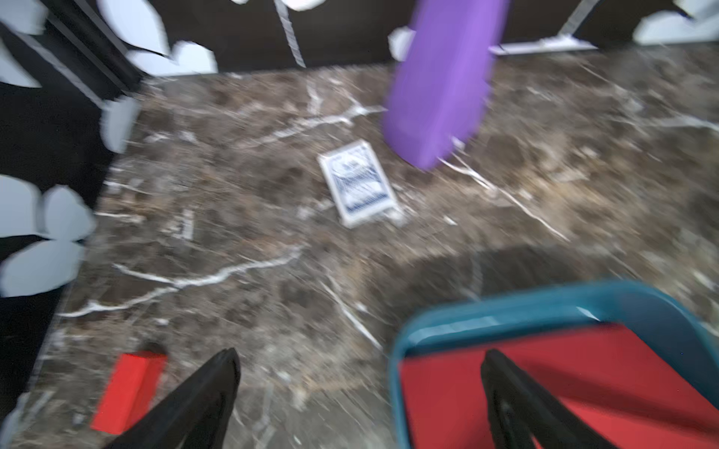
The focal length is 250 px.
- With the red envelope as the reference, is the white printed card pack to its left or right in the image?
A) right
B) left
- B
- Should the gripper move right or left so that it ends up closer to the small red block at x=130, y=388?
A) left
B) right
- A
- Looking at the white printed card pack, would the red envelope have to come closer to the camera or go farther from it to end up there?
A) farther
B) closer
- A
- Is the small red block at x=130, y=388 located up or down from the white printed card pack, as seen in the picture?
A) up
B) down
- B
- Relative to where the white printed card pack is in the frame, is the red envelope up or down?
A) up
B) down
- B
- Moving the gripper 0.05 m ahead, are its fingertips left short of the small red block at x=130, y=388?
A) No
B) Yes
- B
